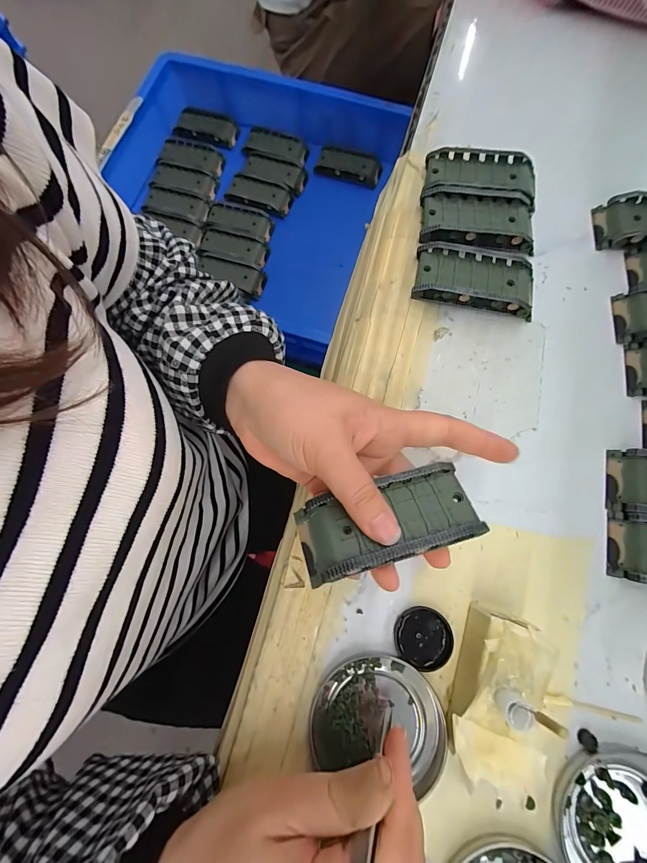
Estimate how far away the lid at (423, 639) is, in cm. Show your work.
Edge pixels: (422, 605), (422, 672)
Physical size ≈ 4.3 cm
Size in pixels = 672 - 605 = 67 px
Focal length ≈ 350 px
Depth = focal length * physical size / size in pixels = 350 * 4.3 / 67 = 22.5 cm
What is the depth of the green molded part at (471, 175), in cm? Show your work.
Edge pixels: (425, 170), (535, 183)
Physical size ≈ 9.5 cm
Size in pixels = sqrt((535 - 425)^2 + (183 - 170)^2) = 111 px
Depth = focal length * physical size / size in pixels = 350 * 9.5 / 111 = 30.0 cm
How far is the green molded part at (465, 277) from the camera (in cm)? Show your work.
Edge pixels: (417, 267), (533, 290)
Physical size ≈ 9.4 cm
Size in pixels = sqrt((533 - 417)^2 + (290 - 267)^2) = 118 px
Depth = focal length * physical size / size in pixels = 350 * 9.4 / 118 = 27.9 cm
